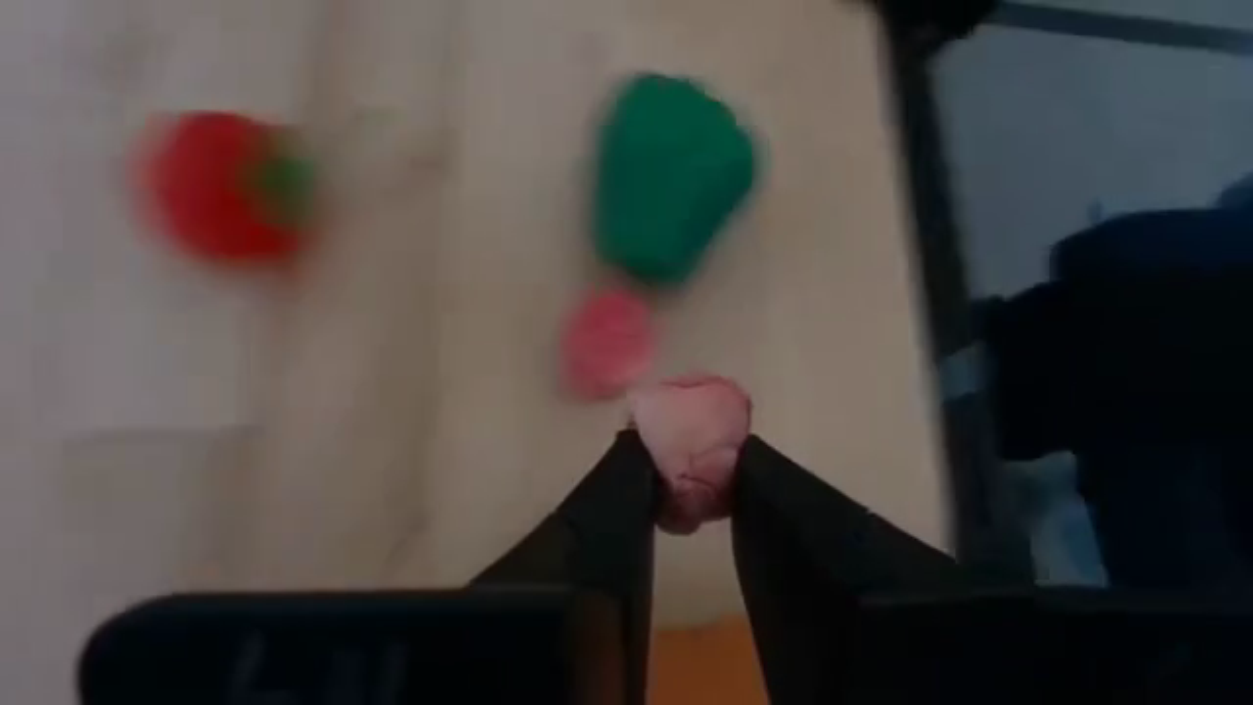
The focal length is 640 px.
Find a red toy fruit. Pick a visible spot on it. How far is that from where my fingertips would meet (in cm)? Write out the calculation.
Where the fingertips would meet: at (689, 469), depth ~ 11.0 cm
Red toy fruit: at (224, 169), depth ~ 15.5 cm
Forward = object depth - fingertip depth = 15.5 - 11.0 = 4.5 cm
Right of the fingertips ~ -11.1 cm
Down from the fingertips ~ -6.6 cm
Distance = sqrt(forward**2 + right**2 + down**2) = sqrt(4.5**2 + (-11.1)**2 + (-6.6)**2) = 13.7 cm
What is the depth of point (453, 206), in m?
0.19
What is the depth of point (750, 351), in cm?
19.4
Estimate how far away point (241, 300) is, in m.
0.17
